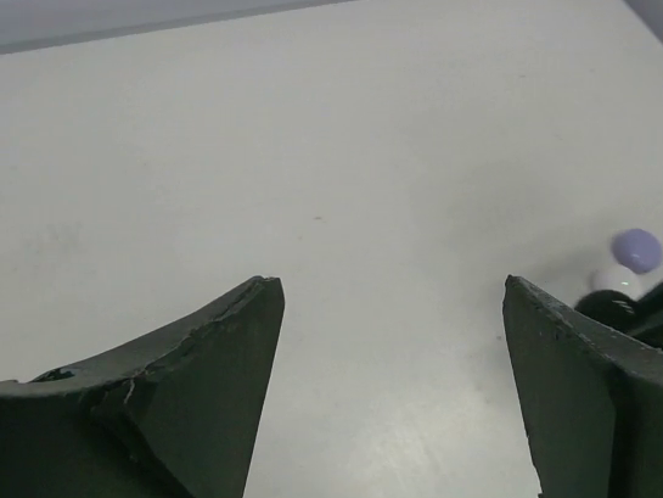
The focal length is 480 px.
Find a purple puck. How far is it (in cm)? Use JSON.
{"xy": [636, 249], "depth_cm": 50.7}
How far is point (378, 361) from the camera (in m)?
0.418
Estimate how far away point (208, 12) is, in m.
0.577
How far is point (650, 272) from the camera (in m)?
0.518
